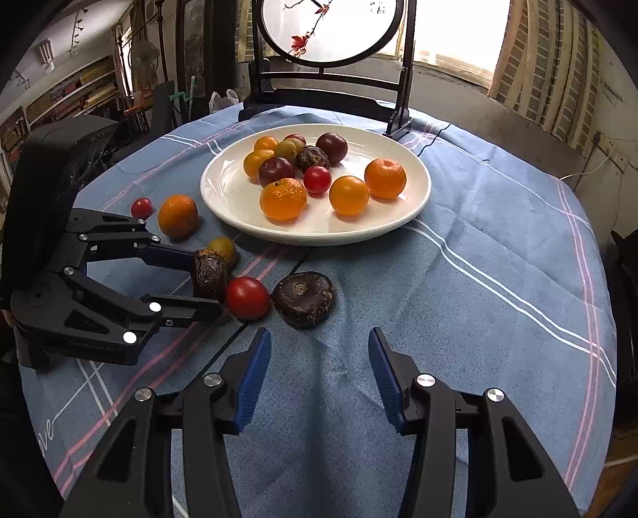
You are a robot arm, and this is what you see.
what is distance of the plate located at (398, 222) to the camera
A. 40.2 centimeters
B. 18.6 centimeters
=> B.
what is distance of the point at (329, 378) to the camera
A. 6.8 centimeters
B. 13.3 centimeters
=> B.
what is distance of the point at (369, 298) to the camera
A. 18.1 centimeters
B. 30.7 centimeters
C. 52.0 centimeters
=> A.
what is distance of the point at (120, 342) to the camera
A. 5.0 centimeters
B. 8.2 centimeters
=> B.
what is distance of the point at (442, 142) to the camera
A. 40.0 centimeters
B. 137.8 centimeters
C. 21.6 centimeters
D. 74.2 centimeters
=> A.
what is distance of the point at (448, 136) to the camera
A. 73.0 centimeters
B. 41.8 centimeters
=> B.
